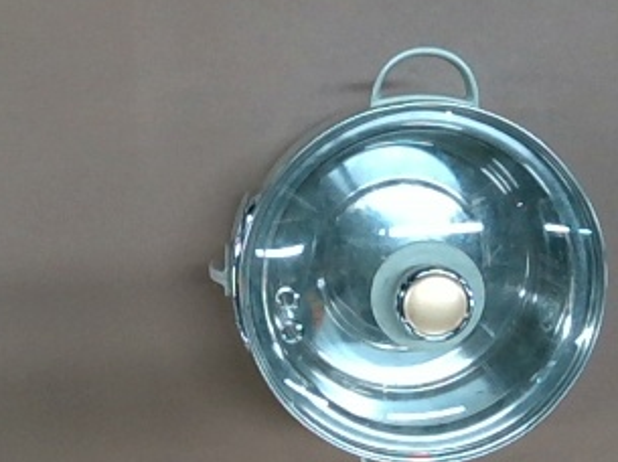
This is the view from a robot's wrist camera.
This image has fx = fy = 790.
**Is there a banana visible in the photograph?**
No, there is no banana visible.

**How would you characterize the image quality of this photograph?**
The image is somewhat soft and grainy, with bright reflections.

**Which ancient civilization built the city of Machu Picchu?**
The Inca civilization

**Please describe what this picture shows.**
The picture shows a shiny metal pot with a transparent lid and a round, gold-topped knob, seen from above on a plain brownish surface.

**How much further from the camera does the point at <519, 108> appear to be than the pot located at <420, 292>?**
16.8cm

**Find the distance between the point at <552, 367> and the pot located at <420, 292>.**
13.2cm

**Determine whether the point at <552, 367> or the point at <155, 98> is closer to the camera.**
the point at <552, 367>

